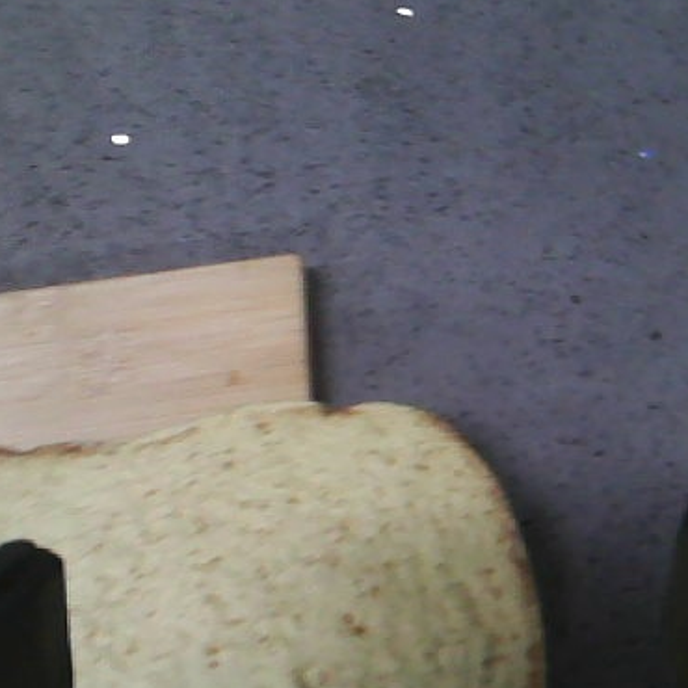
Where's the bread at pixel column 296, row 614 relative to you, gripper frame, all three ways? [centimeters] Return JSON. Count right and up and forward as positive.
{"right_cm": -1.6, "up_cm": -7.5, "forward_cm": 9.8}
